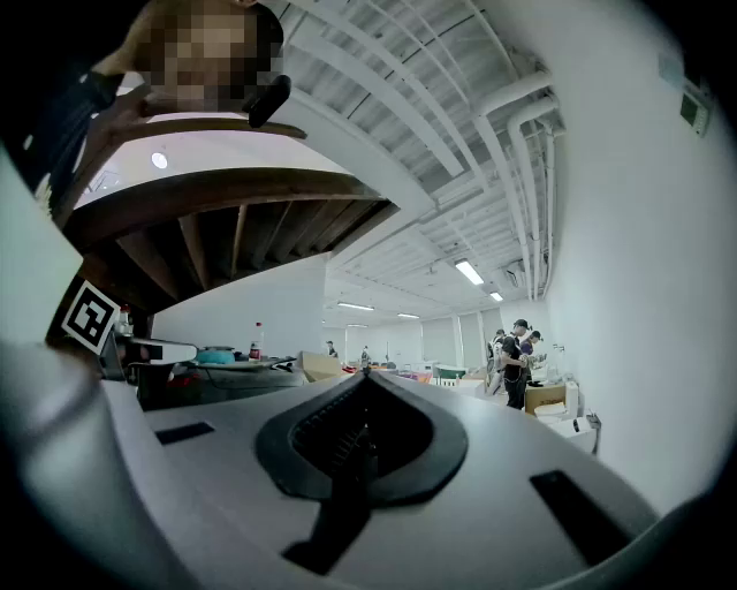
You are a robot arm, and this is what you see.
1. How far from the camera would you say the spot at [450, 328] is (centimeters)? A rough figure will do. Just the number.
522
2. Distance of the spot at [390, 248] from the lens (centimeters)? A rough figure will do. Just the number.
258
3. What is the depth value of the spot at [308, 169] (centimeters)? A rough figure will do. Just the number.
87
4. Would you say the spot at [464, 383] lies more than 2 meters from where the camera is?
yes
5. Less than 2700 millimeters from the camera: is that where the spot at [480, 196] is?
yes
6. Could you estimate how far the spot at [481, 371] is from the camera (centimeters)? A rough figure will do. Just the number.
431
